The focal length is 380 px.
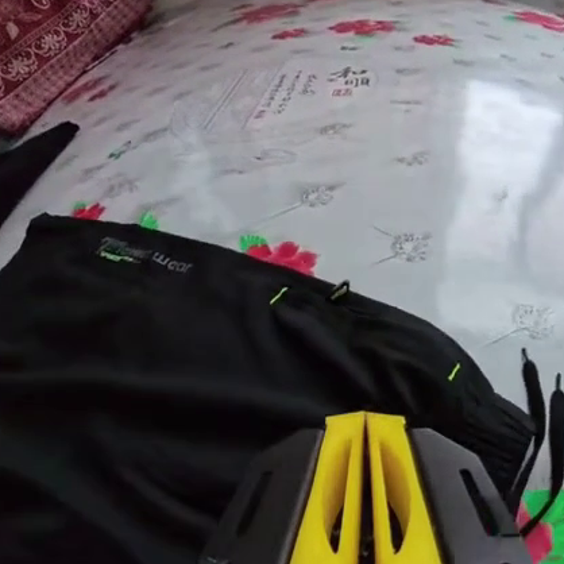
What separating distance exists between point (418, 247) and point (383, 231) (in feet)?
0.124

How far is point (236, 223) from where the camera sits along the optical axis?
409 mm

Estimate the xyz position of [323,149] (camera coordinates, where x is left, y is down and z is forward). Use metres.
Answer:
(-0.044, -0.164, 0.468)

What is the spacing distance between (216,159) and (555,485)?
20.10 inches

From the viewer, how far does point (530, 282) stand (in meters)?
0.285

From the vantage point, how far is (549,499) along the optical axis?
0.171m

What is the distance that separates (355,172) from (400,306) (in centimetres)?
19.3

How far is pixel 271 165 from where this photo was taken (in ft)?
1.535

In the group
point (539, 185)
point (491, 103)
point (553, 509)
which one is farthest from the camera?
point (491, 103)

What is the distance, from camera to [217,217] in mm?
424

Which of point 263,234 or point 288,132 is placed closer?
point 263,234

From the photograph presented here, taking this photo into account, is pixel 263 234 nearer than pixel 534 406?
No

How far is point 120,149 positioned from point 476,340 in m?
0.626

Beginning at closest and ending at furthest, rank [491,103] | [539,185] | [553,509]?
[553,509], [539,185], [491,103]

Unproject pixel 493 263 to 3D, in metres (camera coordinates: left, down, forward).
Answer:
(-0.180, -0.027, 0.305)

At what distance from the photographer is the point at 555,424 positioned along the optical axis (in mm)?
203

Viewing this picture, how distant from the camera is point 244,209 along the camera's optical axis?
1.382ft

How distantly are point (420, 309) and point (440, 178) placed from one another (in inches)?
7.08

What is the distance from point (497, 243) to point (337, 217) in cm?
15.2

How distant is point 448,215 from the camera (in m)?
0.353

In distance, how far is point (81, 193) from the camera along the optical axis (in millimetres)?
576

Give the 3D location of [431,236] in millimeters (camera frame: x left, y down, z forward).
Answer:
(-132, -47, 338)

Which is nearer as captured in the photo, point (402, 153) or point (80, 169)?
point (402, 153)
